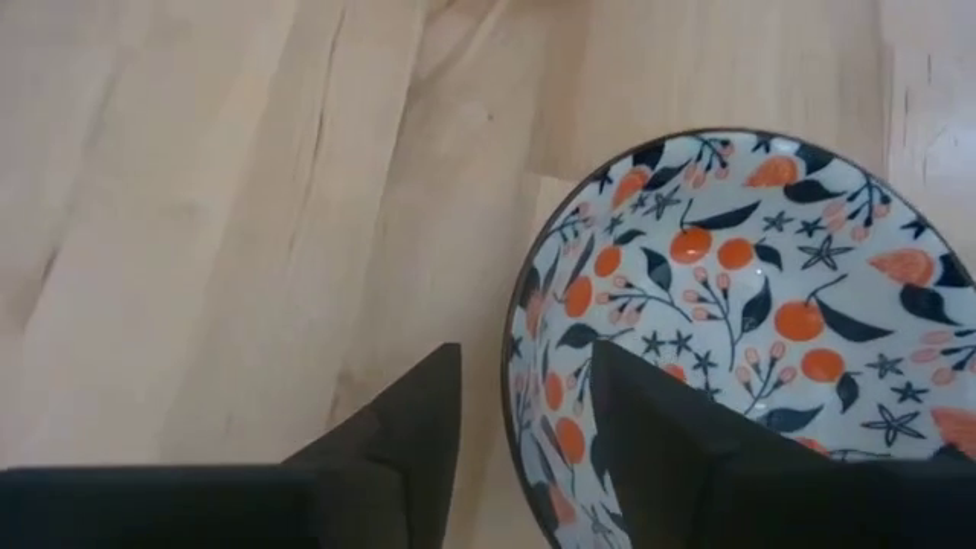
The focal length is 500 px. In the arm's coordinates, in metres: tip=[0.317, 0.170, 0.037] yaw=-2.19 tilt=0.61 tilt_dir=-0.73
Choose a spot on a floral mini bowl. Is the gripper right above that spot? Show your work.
Floral mini bowl: pixel (734, 256)
Going straight down, the gripper lands at: (532, 362)
Offset right in the image ≈ 0.067 m
Offset up in the image ≈ 0.035 m
Image right, in the arm's axes = (cos(yaw), sin(yaw)) = (cos(-2.19), sin(-2.19)) = (-0.580, -0.814)
Image up, in the arm's axes = (-sin(yaw), cos(yaw)) = (0.814, -0.580)
Move = offset right × image right + offset up × image up = 0.067 × (-0.580, -0.814) + 0.035 × (0.814, -0.580) = (-0.010, -0.075) m
Goal = tip + move = (0.317, 0.170) + (-0.010, -0.075) = (0.307, 0.095) m
Length of the move = √((-0.010)² + (-0.075)²) = 0.076 m
Lined up (within 0.02 m)? 0.076 ≥ 0.02, so no
